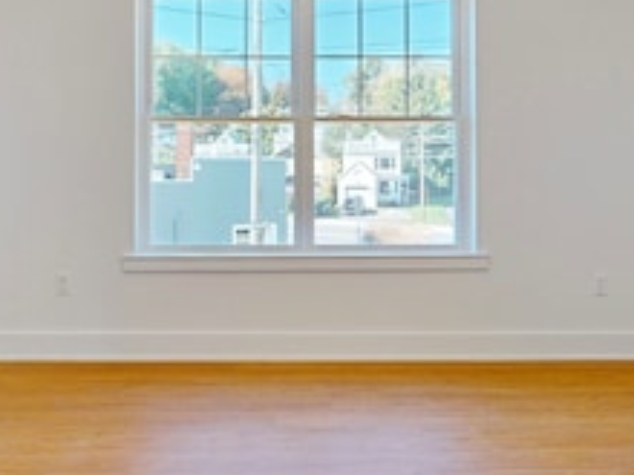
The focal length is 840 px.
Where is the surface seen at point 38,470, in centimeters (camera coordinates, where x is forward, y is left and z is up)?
(276, 92, -76)

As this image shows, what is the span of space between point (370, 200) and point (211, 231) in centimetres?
87

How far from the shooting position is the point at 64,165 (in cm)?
426

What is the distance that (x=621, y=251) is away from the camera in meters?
4.58

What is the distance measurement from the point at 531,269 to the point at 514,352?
442 millimetres

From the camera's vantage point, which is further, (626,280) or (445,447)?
(626,280)

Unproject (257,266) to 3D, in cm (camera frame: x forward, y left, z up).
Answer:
(441, 32, -14)

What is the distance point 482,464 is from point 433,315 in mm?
1636

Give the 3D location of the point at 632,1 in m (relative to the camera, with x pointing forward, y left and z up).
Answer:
(4.49, -1.63, 1.25)

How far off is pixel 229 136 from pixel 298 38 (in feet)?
2.11

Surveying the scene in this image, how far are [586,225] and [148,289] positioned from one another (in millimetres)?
2310

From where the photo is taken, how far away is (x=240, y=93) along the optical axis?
14.7 feet

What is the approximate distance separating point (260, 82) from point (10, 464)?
2438 mm

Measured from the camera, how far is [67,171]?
4.27 m

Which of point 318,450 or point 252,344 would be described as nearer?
point 318,450

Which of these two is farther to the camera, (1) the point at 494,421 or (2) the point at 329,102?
(2) the point at 329,102

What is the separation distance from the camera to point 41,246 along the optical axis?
4.29m

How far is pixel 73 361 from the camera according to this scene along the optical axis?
4.29 metres

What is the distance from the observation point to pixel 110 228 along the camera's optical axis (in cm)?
431

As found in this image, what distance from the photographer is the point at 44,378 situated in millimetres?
3966

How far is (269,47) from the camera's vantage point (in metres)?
4.48
